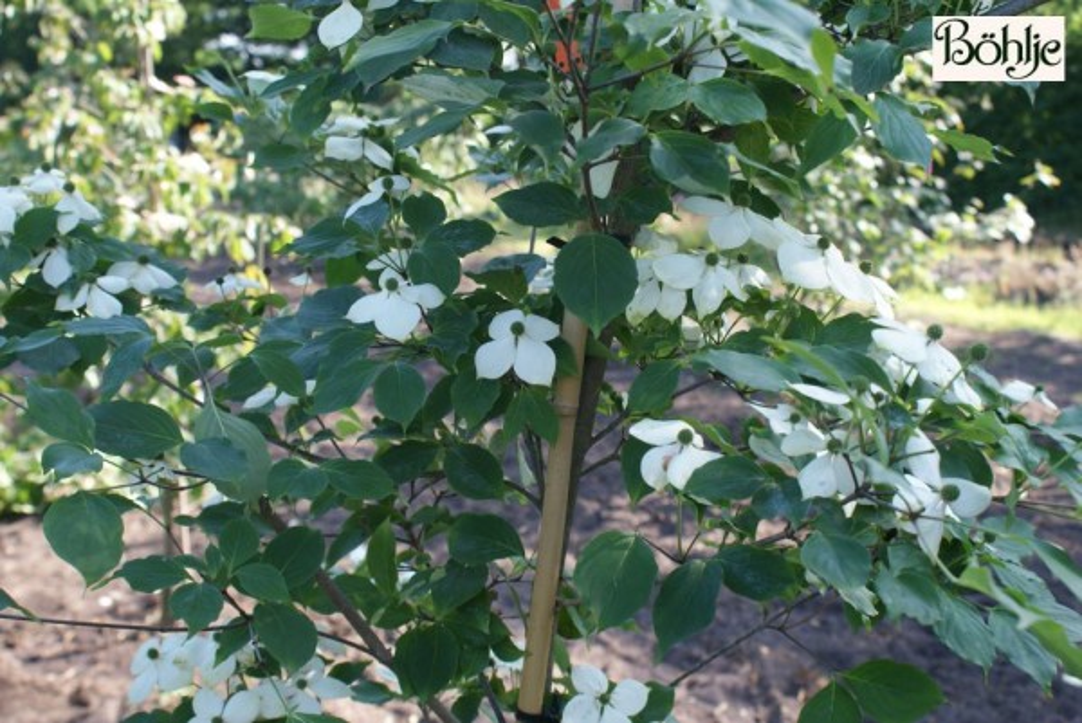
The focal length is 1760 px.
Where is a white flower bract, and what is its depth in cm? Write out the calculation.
Location: (518, 348)
Edges: (476, 354), (558, 334)
Span in the image = √((558 − 476)² + (354 − 334)²) = 84 px
Physical span ≈ 6.6 cm
Depth = focal length × physical span ÷ span in the image = 1760 × 6.6 ÷ 84 = 138.3 cm
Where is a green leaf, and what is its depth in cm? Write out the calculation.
Location: (395, 49)
Edges: (347, 71), (449, 24)
Span in the image = √((449 − 347)² + (71 − 24)²) = 112 px
Physical span ≈ 8.0 cm
Depth = focal length × physical span ÷ span in the image = 1760 × 8.0 ÷ 112 = 125.7 cm
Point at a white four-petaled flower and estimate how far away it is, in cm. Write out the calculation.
Location: (395, 305)
Edges: (347, 318), (442, 292)
Span in the image = √((442 − 347)² + (318 − 292)²) = 98 px
Physical span ≈ 7.9 cm
Depth = focal length × physical span ÷ span in the image = 1760 × 7.9 ÷ 98 = 141.9 cm
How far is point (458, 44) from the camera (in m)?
1.338
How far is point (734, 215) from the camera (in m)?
1.383
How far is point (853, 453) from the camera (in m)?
1.250
